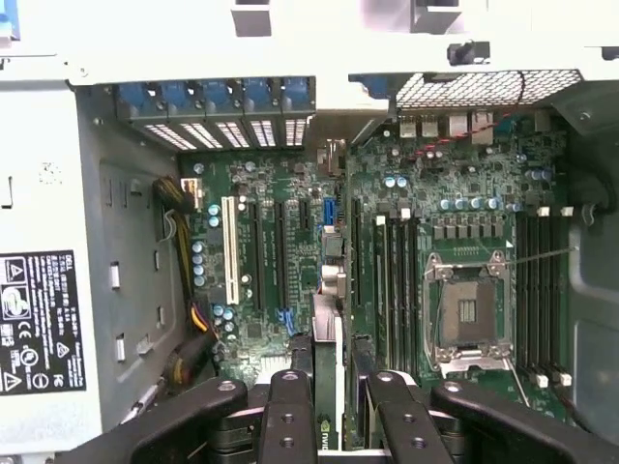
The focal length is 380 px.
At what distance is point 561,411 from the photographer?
1.079 feet

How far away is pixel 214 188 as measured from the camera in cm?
30.6

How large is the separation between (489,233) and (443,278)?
5.3 centimetres

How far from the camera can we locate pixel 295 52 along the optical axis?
6.28 inches

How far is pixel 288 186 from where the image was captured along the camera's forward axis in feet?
1.01

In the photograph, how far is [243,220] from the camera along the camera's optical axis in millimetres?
307

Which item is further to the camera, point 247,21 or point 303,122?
point 247,21

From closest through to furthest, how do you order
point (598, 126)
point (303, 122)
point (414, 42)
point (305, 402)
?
point (305, 402)
point (414, 42)
point (303, 122)
point (598, 126)

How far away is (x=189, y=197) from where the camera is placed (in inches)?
9.87

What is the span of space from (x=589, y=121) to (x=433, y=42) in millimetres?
162

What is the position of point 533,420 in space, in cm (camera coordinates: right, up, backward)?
(5.1, -4.1, -8.5)

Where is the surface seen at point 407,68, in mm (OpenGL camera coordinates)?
(43, 72, -163)

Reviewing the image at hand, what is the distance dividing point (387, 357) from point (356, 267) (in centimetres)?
8.0

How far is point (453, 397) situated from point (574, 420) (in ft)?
1.03

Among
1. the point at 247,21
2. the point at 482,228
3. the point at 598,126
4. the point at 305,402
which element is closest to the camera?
the point at 305,402

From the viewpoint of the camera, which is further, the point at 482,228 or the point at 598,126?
the point at 482,228

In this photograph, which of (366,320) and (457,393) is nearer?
(457,393)

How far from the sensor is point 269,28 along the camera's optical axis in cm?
30.2

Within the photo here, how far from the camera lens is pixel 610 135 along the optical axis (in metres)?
0.27

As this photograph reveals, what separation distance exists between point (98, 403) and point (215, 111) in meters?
0.15

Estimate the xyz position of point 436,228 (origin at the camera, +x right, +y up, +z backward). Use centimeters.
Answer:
(10.4, 0.7, -30.9)

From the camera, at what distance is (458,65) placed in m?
0.17

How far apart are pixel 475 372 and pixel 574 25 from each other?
317 millimetres
